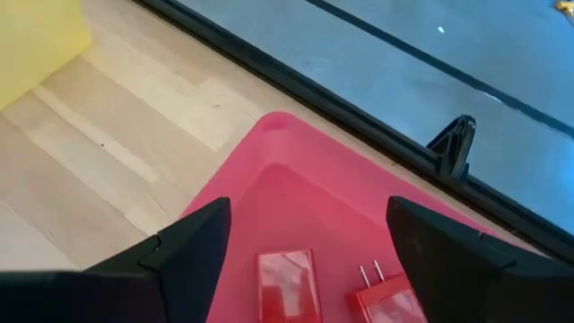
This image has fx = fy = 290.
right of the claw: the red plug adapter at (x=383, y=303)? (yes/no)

Yes

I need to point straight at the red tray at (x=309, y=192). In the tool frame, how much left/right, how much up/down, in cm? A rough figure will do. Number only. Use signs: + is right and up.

1, -7

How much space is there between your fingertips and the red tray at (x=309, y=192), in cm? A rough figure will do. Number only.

16

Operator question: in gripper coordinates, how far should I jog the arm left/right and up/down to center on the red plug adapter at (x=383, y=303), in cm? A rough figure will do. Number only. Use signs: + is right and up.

6, -12

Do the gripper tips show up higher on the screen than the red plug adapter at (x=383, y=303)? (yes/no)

Yes

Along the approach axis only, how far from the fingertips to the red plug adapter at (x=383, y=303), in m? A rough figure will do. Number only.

0.07

